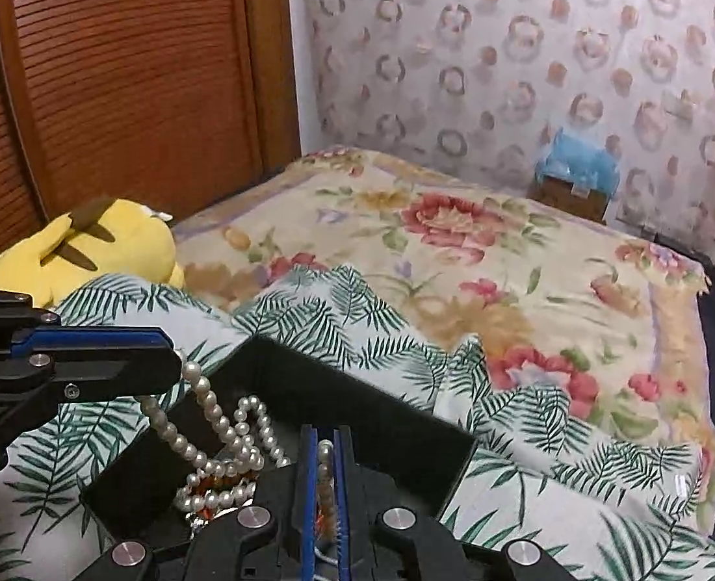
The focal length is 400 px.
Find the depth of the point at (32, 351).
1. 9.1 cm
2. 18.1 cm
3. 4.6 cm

1. 9.1 cm

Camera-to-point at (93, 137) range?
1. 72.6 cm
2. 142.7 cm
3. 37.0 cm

1. 72.6 cm

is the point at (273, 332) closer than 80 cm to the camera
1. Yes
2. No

1. Yes

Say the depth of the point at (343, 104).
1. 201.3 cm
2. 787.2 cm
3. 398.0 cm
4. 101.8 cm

1. 201.3 cm

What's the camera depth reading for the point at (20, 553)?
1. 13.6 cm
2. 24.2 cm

1. 13.6 cm

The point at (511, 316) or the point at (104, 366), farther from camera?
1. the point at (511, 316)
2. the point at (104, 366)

1. the point at (511, 316)

